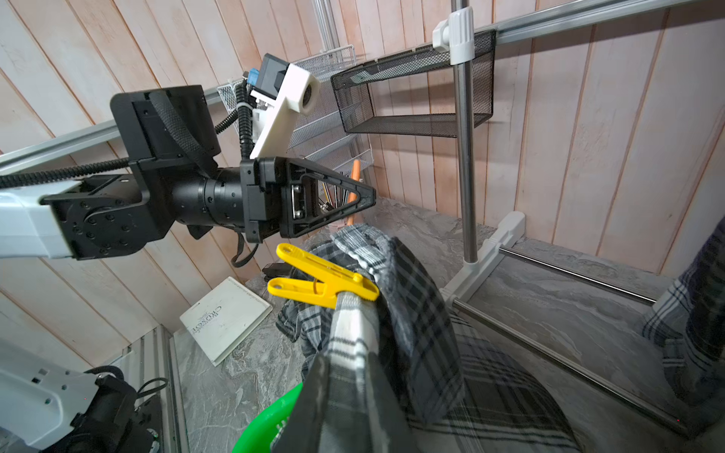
Q: Distance from camera to the point at (x=88, y=438) minus distance to the point at (x=54, y=195): what is it?
A: 0.106 metres.
Q: Given 0.5 metres, is the point at (x=389, y=161) nearer the camera than that? Write 1 for yes and 0 for no.
A: 0
Q: depth from camera for the point at (x=414, y=45)
A: 0.594 metres.
